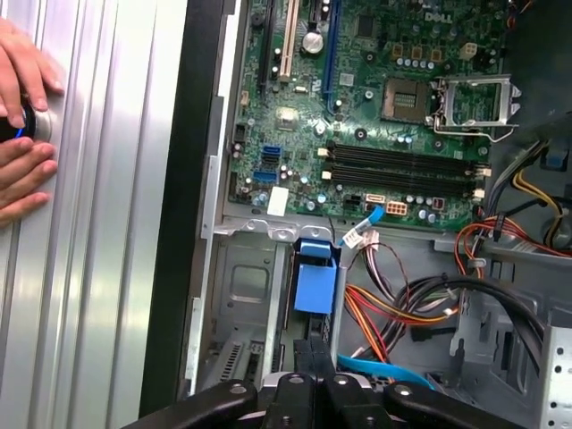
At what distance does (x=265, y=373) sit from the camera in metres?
0.199

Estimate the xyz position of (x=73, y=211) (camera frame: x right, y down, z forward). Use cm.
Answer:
(-21.6, -0.8, 35.7)

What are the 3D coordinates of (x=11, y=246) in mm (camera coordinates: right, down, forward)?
(-281, 28, 357)

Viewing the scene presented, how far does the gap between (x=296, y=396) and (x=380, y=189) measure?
0.261 meters

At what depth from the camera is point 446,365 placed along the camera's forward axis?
0.353 m

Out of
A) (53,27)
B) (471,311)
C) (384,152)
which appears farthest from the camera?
(53,27)

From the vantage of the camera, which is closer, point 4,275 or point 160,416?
point 160,416

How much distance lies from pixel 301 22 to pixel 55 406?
1.493 ft

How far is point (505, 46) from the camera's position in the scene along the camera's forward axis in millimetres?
336

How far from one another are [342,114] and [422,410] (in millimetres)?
284

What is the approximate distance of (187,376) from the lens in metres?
0.189

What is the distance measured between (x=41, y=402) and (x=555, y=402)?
440mm

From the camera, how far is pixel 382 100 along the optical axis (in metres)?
0.337

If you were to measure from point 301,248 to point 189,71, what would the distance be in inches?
4.32

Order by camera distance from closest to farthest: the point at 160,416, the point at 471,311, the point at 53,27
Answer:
the point at 160,416 → the point at 471,311 → the point at 53,27

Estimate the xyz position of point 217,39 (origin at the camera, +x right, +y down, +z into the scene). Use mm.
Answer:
(-35, -93, 182)

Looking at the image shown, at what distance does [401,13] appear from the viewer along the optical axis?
0.337 metres

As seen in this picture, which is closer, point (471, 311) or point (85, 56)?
point (471, 311)

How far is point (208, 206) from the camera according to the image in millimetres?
189

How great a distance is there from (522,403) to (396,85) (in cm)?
28.2

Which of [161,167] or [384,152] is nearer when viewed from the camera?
[384,152]

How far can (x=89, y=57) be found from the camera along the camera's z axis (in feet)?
1.164

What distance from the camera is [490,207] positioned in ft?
1.071
